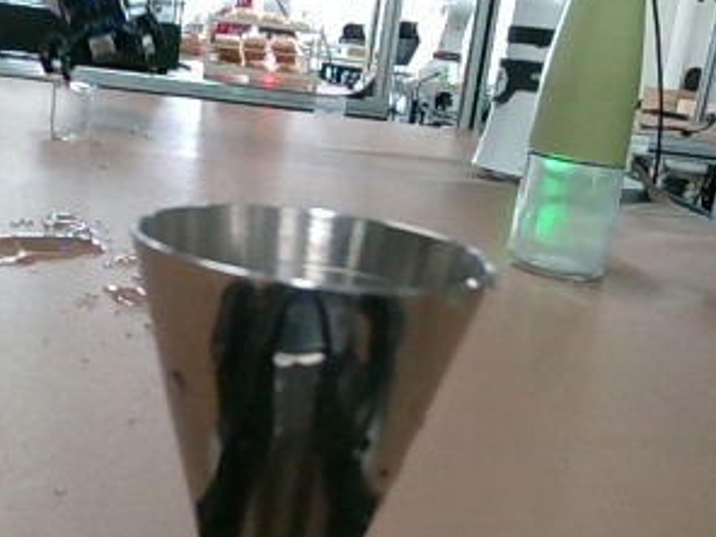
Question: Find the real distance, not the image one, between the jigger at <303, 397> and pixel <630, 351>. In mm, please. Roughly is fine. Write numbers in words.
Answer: four hundred twenty-seven millimetres

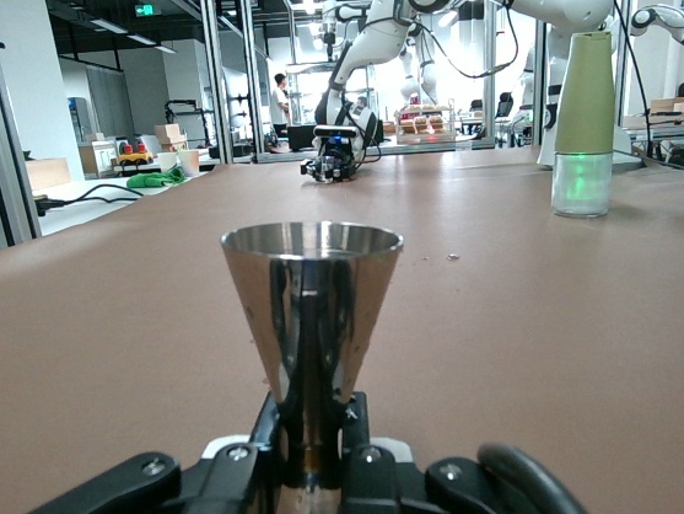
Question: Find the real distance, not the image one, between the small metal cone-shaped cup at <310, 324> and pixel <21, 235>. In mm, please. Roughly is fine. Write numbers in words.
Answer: seven hundred eleven millimetres

